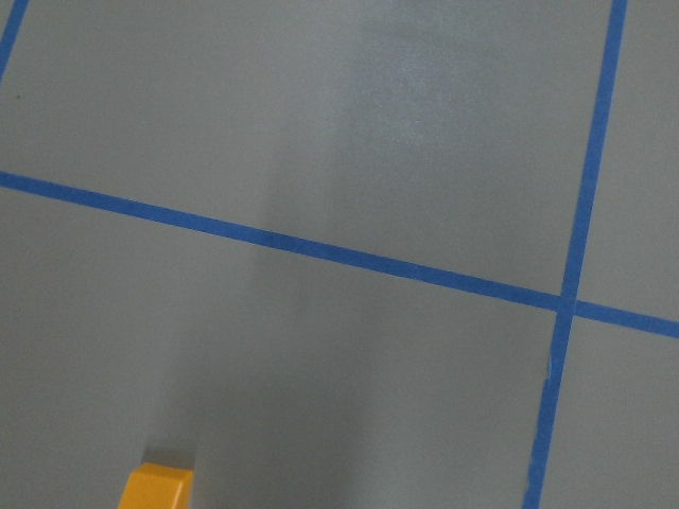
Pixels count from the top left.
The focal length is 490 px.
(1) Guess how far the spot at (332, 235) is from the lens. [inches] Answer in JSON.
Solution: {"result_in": 12.3}
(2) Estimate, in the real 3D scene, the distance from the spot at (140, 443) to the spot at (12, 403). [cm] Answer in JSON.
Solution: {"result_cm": 8.5}
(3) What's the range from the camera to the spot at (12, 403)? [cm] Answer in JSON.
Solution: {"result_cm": 30.3}
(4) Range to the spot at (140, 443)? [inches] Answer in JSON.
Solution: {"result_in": 11.8}
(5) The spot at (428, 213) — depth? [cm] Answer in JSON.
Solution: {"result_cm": 31.3}
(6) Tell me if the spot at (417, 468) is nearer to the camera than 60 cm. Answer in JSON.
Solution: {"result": true}
